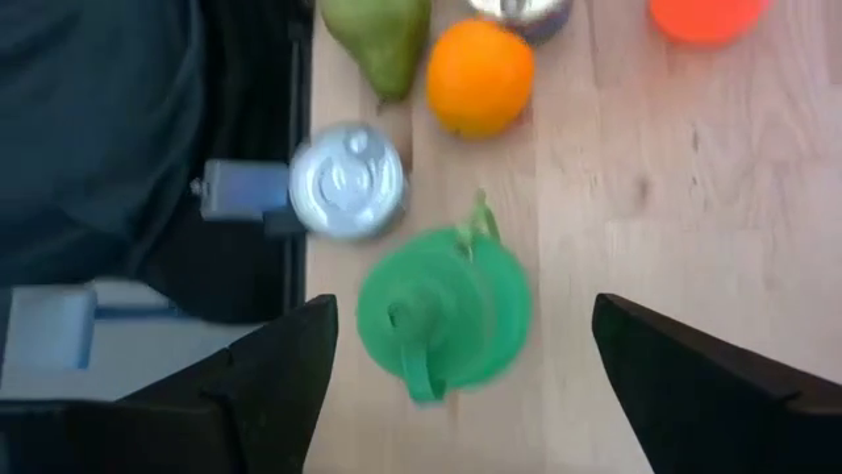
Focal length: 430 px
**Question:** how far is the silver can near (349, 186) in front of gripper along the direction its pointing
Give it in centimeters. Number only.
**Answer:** 20

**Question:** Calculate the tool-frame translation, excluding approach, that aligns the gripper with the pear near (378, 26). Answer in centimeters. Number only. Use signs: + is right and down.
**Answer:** (-4, -9)

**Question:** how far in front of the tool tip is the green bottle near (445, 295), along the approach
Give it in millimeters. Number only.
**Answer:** 26

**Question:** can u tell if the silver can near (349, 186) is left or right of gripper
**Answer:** left

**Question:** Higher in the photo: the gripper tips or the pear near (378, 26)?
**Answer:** the pear near (378, 26)

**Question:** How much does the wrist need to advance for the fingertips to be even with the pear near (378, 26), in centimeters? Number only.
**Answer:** 24

